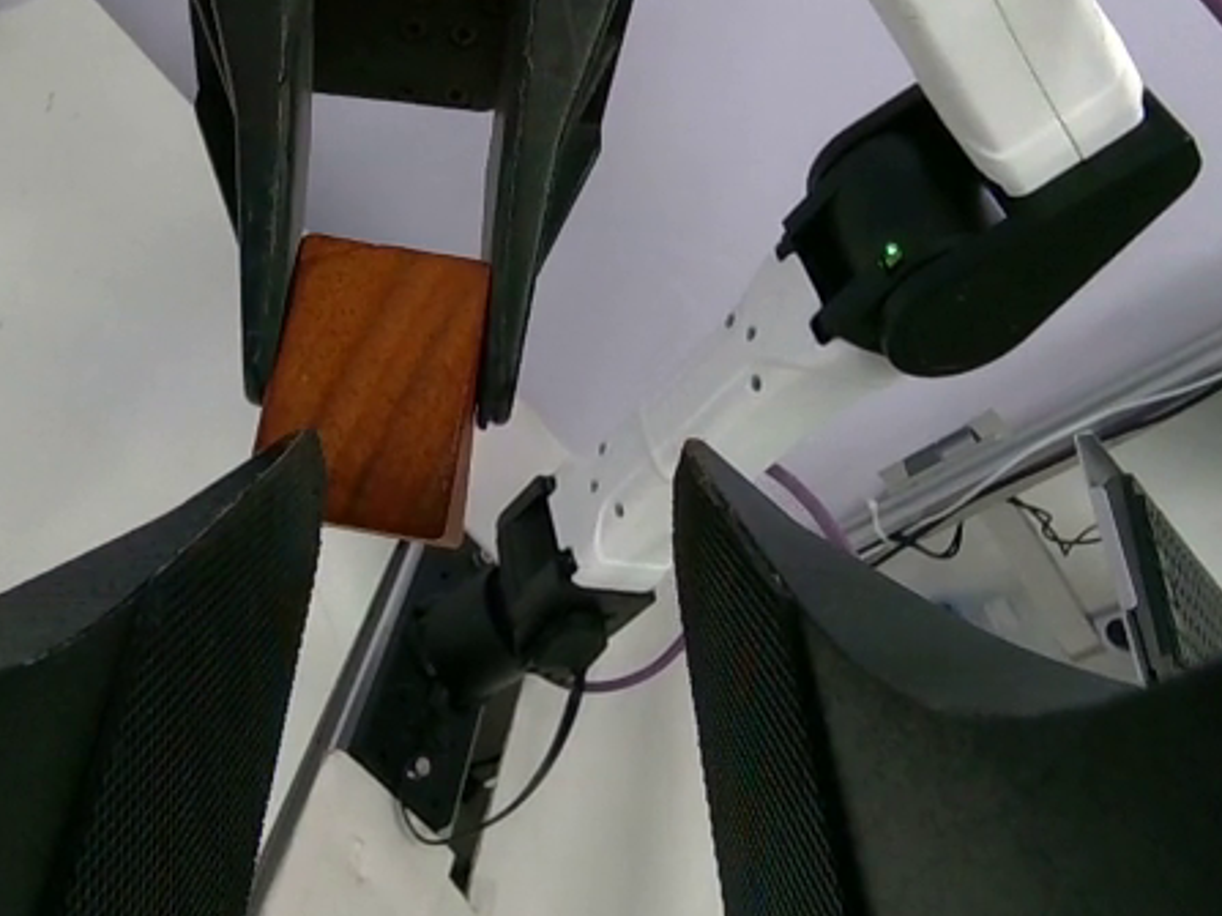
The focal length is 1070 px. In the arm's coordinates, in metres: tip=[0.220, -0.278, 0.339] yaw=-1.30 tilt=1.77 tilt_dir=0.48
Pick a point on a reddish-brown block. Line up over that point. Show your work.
Reddish-brown block: pixel (381, 340)
Going straight down, the gripper lands at: (443, 486)
Offset right in the image ≈ -0.018 m
Offset up in the image ≈ 0.015 m
Image right, in the arm's axes = (cos(yaw), sin(yaw)) = (cos(-1.30), sin(-1.30)) = (0.267, -0.964)
Image up, in the arm's axes = (-sin(yaw), cos(yaw)) = (0.964, 0.267)
Move = offset right * image right + offset up * image up = -0.018 * (0.267, -0.964) + 0.015 * (0.964, 0.267) = (0.010, 0.021) m
Goal = tip + move = (0.220, -0.278) + (0.010, 0.021) = (0.230, -0.257) m
Length of the move = sqrt(0.010^2 + 0.021^2) = 0.023 m
Already lined up (within 0.02 m)? 0.023 >= 0.02, so no
